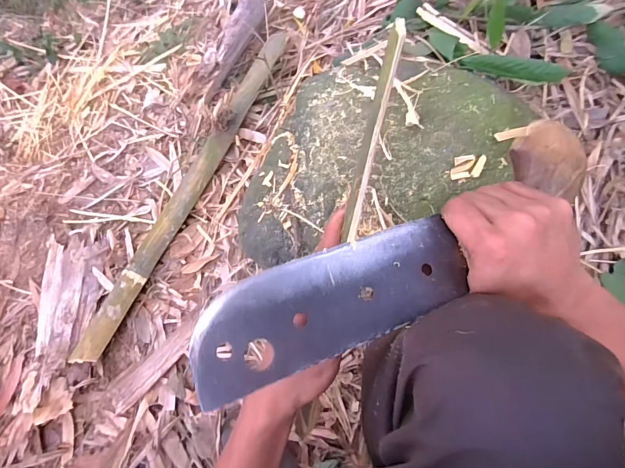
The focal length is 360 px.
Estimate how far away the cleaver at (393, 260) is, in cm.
27.5
